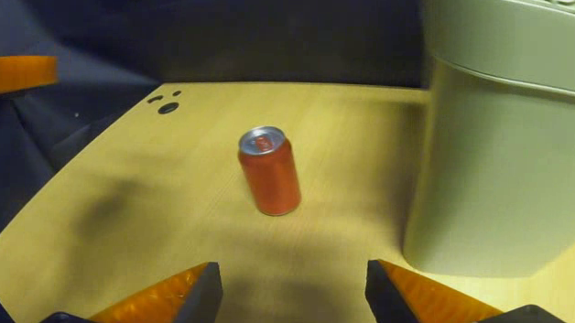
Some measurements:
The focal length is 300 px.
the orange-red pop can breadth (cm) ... 5.4
